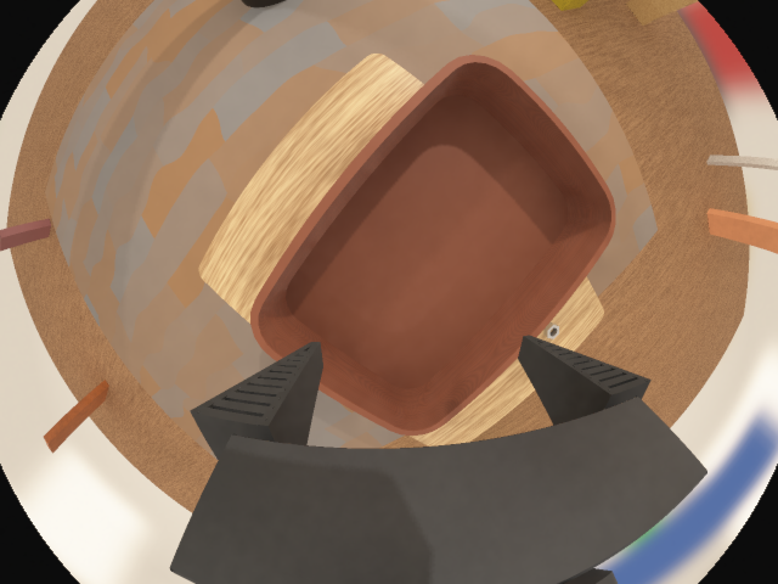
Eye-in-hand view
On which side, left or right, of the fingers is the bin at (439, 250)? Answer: Right
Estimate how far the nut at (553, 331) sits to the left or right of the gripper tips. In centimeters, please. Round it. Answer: Right 17 centimeters
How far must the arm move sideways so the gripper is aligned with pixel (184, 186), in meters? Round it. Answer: Left 0.23 meters
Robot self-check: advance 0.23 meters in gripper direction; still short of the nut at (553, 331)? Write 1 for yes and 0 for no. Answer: 0
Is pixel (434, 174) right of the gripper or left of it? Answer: Right
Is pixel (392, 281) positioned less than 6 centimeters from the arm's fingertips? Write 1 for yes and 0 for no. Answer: 0
